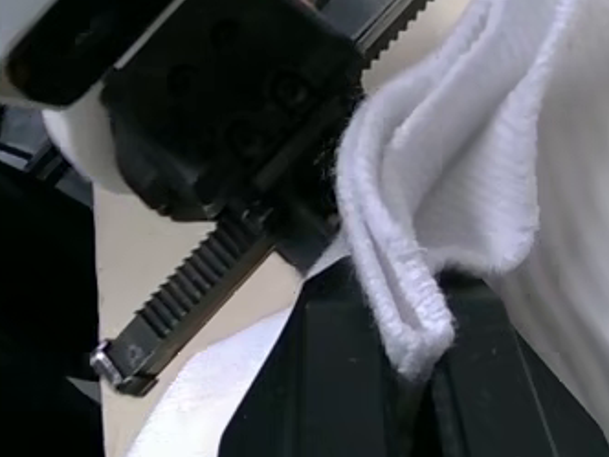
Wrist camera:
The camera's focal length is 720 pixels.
Find the depth of the spot at <576, 140>. (Unit: cm) Just the number.
10.4
For this image, determine the depth of the spot at <314, 134>. (Unit: cm) Just the number.
11.4
Is the camera closer to the spot at <254, 123> than to the spot at <235, 237>? Reply YES or NO.
YES.
I'd like the distance from the camera to the spot at <149, 26>. (Unit: cm) Just the number.
10.3
Please verify whether the lens is less than 16 cm from the spot at <303, 90>. Reply YES or NO.
YES.
What depth would a depth sensor at the camera report for the spot at <496, 140> in cm? Just the number.
9.7
